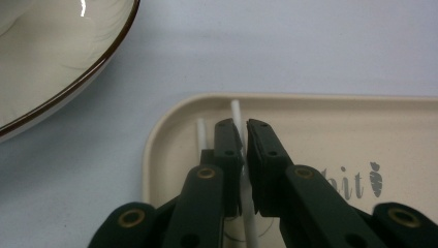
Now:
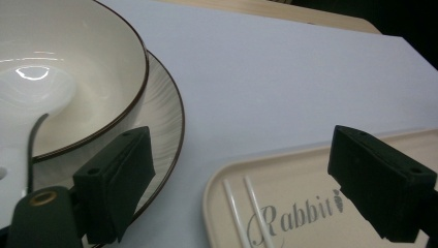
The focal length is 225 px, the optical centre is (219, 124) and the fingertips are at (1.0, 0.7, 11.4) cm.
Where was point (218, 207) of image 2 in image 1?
[179, 155]
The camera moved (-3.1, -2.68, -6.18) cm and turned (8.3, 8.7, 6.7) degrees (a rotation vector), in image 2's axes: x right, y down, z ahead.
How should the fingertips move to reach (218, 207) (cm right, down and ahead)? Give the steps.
Same point in image 1: (179, 155)
Lens distortion: small
With the camera's turn undone = (179, 155) rotated by (-8.3, -8.7, -6.7) degrees = (147, 198)
Parallax in x = 147 − 218 = -71 px
Pixels from centre = 147 − 219 = -72 px
Depth = (focal length × move right − pixels from centre × move ahead) ÷ parallax = (225 × (-3.1) − (-72) × (-6.18)) ÷ (-71) = (-697.5 − 444.96) ÷ (-71) = -1142.46 ÷ (-71) = 16.1 cm
Right of the camera = (x − centre x) × depth ÷ focal length = (218 − 219) × 16.1 ÷ 225 = -0.1 cm
Down from the camera = (y − centre y) × depth ÷ focal length = (207 − 124) × 16.1 ÷ 225 = 5.9 cm
Offset = (right, down, depth) − fingertips = (-0.1, 5.9, 16.1) − (1.0, 0.7, 11.4) = (-1.1, 5.2, 4.7) cm
Would closing now pinch that exact spot? no
